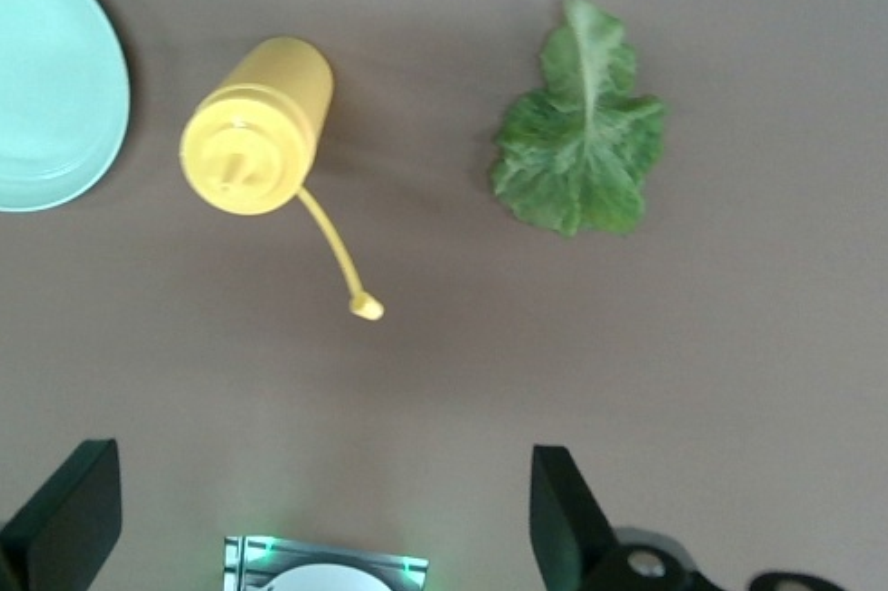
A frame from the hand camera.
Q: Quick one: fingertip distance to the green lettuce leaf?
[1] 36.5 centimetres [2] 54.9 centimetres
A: 1
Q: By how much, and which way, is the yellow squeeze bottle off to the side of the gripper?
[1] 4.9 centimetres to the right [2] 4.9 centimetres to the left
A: 2
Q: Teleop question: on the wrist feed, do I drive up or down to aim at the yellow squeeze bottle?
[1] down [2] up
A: 2
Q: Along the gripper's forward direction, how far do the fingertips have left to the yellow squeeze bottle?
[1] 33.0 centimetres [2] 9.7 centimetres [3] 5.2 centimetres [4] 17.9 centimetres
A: 4
